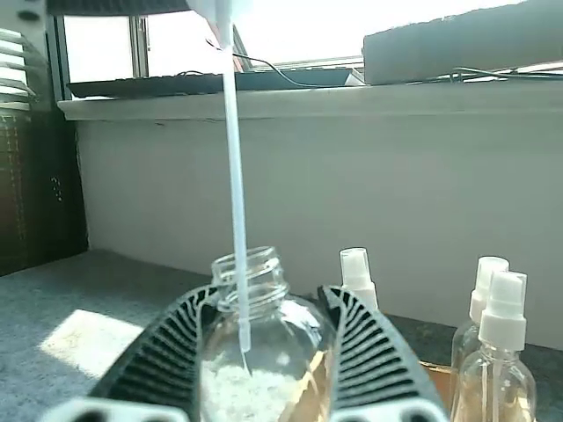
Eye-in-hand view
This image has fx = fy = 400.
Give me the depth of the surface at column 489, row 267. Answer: 0.239 meters from the camera.
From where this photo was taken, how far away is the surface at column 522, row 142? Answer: 0.376 meters from the camera.
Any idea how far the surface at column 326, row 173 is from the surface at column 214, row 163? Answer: It's about 0.165 meters.
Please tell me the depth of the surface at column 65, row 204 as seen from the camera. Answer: Roughly 0.677 meters from the viewpoint.
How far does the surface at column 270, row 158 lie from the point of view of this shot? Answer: Around 0.500 meters.
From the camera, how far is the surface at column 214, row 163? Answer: The camera is 0.541 meters from the surface at column 214, row 163.
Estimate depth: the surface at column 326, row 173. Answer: It's roughly 0.470 meters from the lens.
